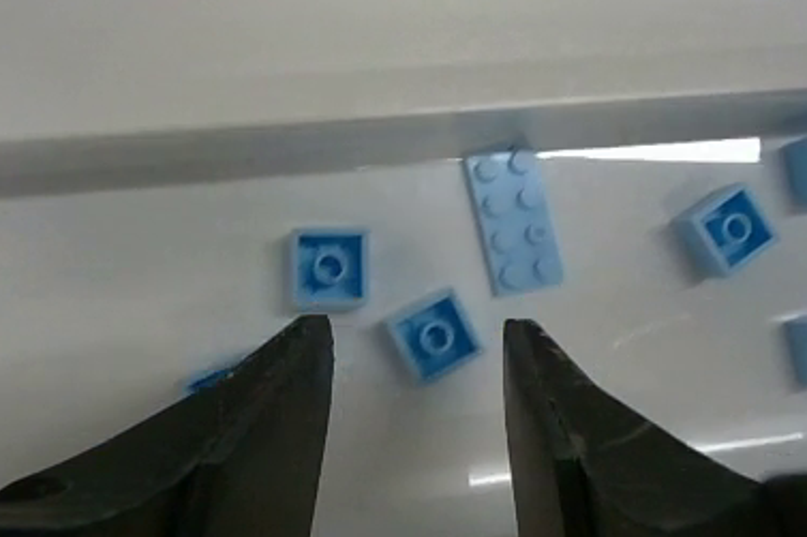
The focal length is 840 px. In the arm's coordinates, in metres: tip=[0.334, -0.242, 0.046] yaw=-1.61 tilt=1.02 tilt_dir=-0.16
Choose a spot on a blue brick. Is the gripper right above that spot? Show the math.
Blue brick: at (521, 249)
Where the gripper would land: (410, 337)
Gap right in the picture ≈ 0.025 m
Gap up in the picture ≈ 0.019 m
Picture right, in the arm's axes = (cos(yaw), sin(yaw)) = (cos(-1.61), sin(-1.61)) = (-0.039, -0.999)
Picture up, in the arm's axes = (-sin(yaw), cos(yaw)) = (0.999, -0.039)
Move = gap right × picture right + gap up × picture up = 0.025 × (-0.039, -0.999) + 0.019 × (0.999, -0.039) = (0.018, -0.026) m
New position = tip + move = (0.334, -0.242) + (0.018, -0.026) = (0.352, -0.268) m
Distance to move = √(0.018² + (-0.026)²) = 0.032 m
Lined up (within 0.02 m)? 0.032 ≥ 0.02, so no
